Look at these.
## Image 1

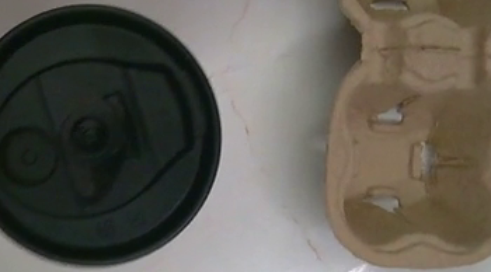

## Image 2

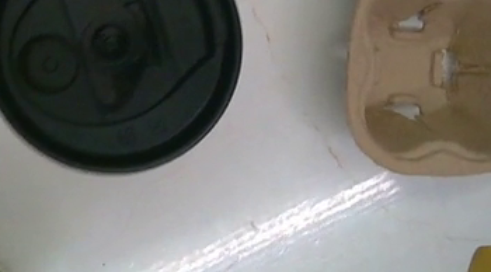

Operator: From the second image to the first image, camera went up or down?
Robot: up
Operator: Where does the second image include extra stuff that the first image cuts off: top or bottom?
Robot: bottom
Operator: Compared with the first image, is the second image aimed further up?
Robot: no
